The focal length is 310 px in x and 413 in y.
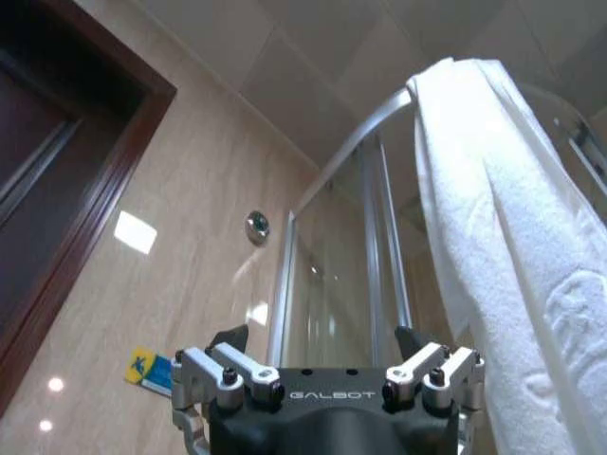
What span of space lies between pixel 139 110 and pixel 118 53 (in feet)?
0.582

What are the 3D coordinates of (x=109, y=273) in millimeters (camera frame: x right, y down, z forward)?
(-468, 73, 729)

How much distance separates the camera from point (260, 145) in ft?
4.293

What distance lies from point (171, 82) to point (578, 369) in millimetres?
1229

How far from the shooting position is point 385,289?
0.671 metres

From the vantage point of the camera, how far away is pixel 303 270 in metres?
1.126

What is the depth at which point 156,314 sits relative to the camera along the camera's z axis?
2.483 feet

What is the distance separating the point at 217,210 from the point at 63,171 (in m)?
0.419

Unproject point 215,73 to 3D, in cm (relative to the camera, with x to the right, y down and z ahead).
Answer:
(-37.9, -49.7, 128.5)

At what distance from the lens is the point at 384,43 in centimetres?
116.7

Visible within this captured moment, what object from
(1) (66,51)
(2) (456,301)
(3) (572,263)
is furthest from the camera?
(1) (66,51)

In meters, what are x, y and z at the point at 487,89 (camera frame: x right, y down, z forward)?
(0.419, -0.247, 0.709)

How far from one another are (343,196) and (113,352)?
71.8 cm

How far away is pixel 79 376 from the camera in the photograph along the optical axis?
61.4 cm

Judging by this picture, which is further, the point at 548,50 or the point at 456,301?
the point at 548,50

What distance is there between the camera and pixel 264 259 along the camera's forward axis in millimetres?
1065

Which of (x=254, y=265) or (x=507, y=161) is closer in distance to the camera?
(x=507, y=161)

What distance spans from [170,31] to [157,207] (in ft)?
2.077

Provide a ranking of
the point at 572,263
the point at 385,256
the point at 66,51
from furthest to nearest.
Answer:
the point at 66,51
the point at 385,256
the point at 572,263

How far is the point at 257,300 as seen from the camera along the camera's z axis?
0.972 metres

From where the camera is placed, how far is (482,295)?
17.30 inches

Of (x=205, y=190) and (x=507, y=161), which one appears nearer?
(x=507, y=161)

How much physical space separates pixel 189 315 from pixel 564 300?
766 millimetres
